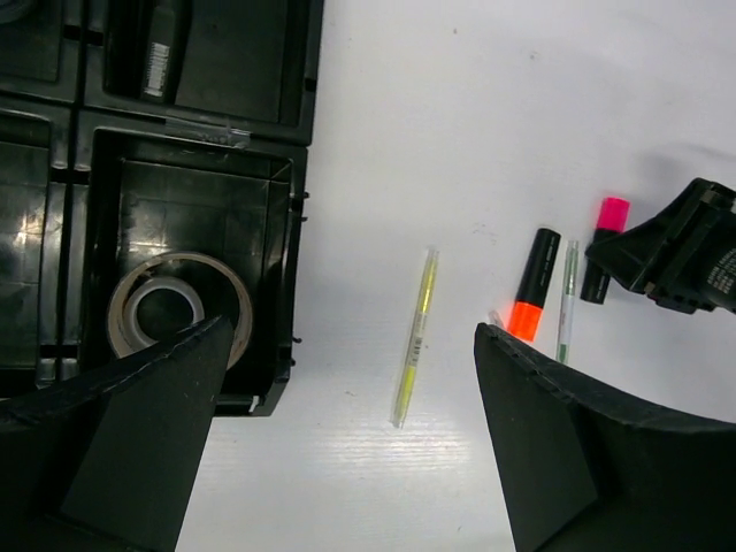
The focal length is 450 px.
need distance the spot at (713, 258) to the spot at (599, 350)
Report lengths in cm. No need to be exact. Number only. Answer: 16
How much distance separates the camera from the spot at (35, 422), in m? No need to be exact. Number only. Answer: 0.07
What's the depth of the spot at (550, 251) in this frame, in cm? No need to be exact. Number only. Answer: 41
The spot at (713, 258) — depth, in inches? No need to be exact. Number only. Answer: 13
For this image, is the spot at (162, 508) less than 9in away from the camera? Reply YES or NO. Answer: YES
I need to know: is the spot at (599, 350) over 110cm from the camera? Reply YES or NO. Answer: NO
